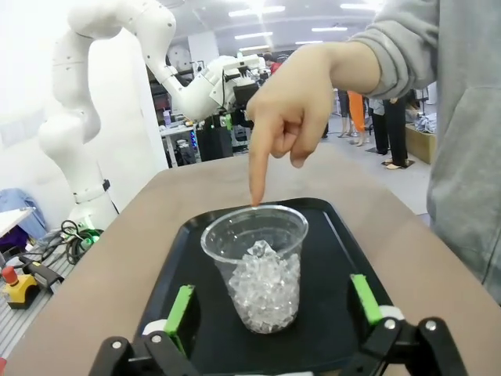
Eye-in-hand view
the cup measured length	0.115 meters.
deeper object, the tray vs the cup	The cup.
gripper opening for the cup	0.071 meters.
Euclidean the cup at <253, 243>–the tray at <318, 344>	0.119 meters.
